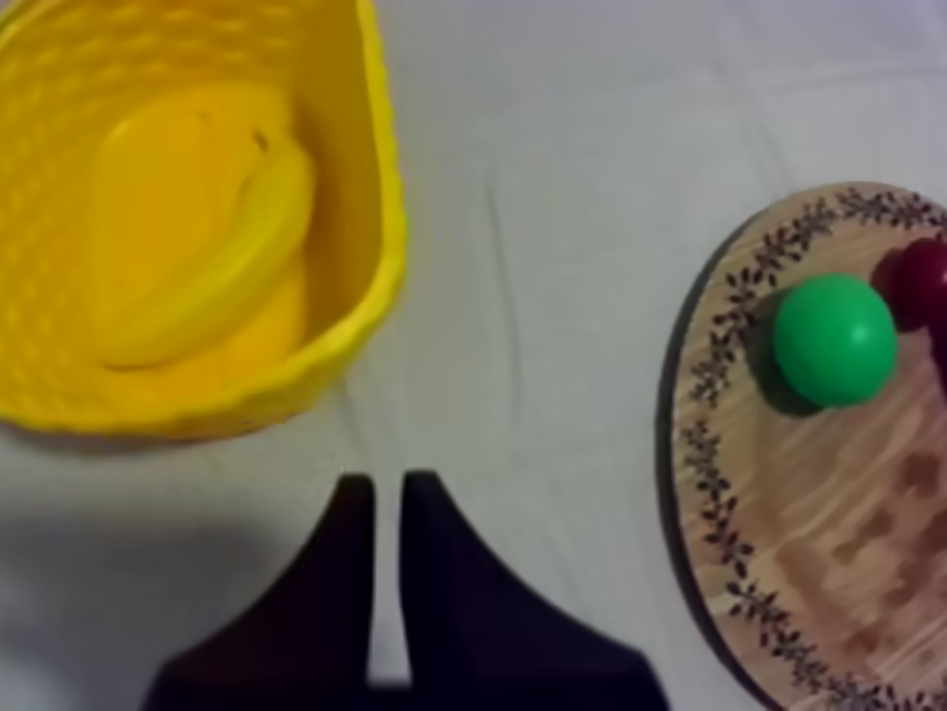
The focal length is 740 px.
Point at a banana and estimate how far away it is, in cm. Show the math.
Position in the image: (193, 309)
Endpoints: (136, 366), (308, 160)
Size in pixels = √((308 − 136)² + (366 − 160)²) = 268 px
True size ≈ 13.1 cm
Depth = focal length × true size / size in pixels = 740 × 13.1 / 268 = 36.2 cm
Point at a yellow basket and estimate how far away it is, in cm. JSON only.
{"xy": [78, 57], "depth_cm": 33.2}
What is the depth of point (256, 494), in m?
0.35
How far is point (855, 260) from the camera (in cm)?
35.6
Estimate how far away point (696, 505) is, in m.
0.33
